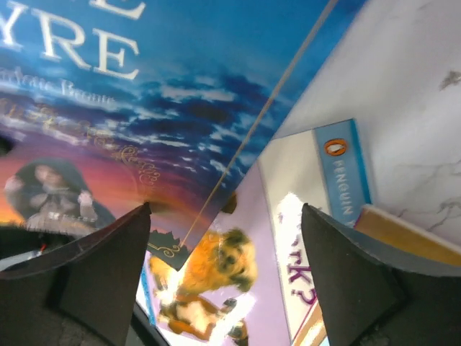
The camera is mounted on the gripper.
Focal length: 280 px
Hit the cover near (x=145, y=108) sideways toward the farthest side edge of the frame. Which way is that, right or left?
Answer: Right.
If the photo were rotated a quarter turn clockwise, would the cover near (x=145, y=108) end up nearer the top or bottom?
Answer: Top.
